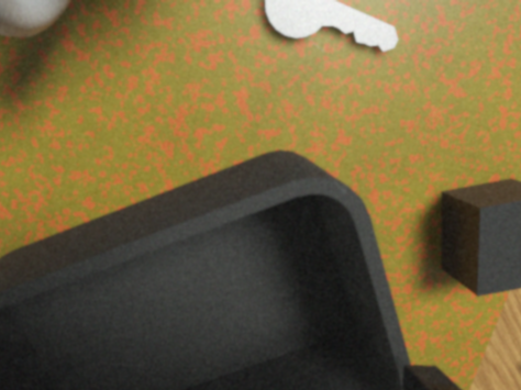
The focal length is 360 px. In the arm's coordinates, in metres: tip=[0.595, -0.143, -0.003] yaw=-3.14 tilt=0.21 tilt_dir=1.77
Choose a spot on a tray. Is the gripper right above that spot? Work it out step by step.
Tray: at (187, 298)
Where the gripper would land: (211, 283)
Error right in the image ≈ -0.010 m
Error up in the image ≈ -0.007 m
Image right, in the arm's axes = (cos(yaw), sin(yaw)) = (cos(-3.14), sin(-3.14)) = (-1.000, -0.002)
Image up, in the arm's axes = (-sin(yaw), cos(yaw)) = (0.002, -1.000)
Move = error right × image right + error up × image up = -0.010 × (-1.000, -0.002) + (-0.007) × (0.002, -1.000) = (0.010, 0.007) m
Goal = tip + move = (0.595, -0.143) + (0.010, 0.007) = (0.605, -0.136) m
Length of the move = √(0.010² + 0.007²) = 0.012 m
Lined up (within 0.02 m)? 0.012 < 0.02, so yes
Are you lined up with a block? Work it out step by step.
Block: at (499, 235)
Where the gripper would land: (211, 283)
Error right in the image ≈ 0.102 m
Error up in the image ≈ 0.031 m
Image right, in the arm's axes = (cos(yaw), sin(yaw)) = (cos(-3.14), sin(-3.14)) = (-1.000, -0.002)
Image up, in the arm's axes = (-sin(yaw), cos(yaw)) = (0.002, -1.000)
Move = error right × image right + error up × image up = 0.102 × (-1.000, -0.002) + 0.031 × (0.002, -1.000) = (-0.102, -0.031) m
Goal = tip + move = (0.595, -0.143) + (-0.102, -0.031) = (0.493, -0.174) m
Length of the move = √((-0.102)² + (-0.031)²) = 0.107 m
Lined up (within 0.02 m)? 0.107 ≥ 0.02, so no
